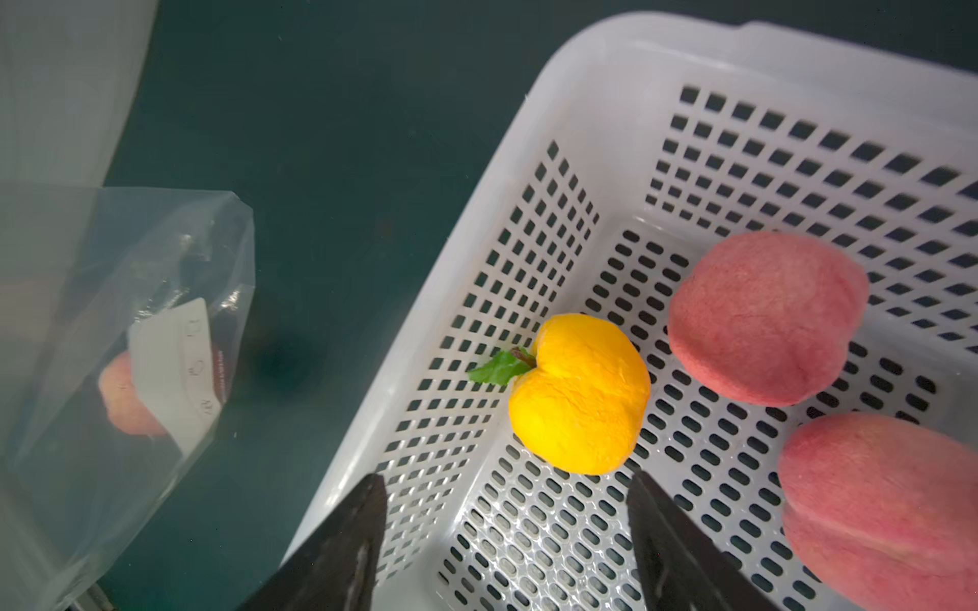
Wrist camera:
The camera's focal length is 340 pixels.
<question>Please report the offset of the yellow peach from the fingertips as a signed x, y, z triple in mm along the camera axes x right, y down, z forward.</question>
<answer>38, -11, 60</answer>
